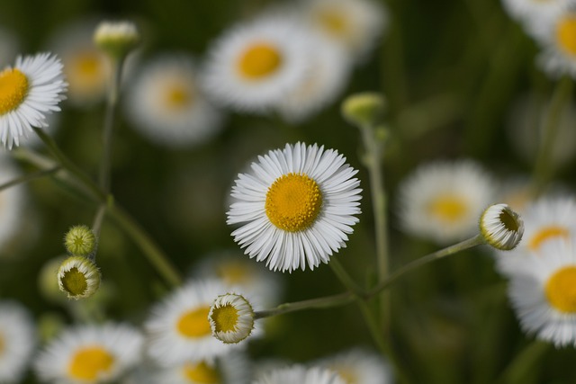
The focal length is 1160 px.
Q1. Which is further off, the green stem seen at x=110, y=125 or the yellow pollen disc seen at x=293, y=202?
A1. the green stem

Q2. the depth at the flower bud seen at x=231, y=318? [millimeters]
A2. around 151 mm

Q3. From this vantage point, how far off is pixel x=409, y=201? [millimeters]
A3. around 242 mm

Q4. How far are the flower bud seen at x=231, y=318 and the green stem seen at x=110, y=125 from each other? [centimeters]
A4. around 4.7 cm

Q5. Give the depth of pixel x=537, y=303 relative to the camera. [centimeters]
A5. around 17.8 cm

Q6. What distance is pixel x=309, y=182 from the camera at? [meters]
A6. around 0.158 m

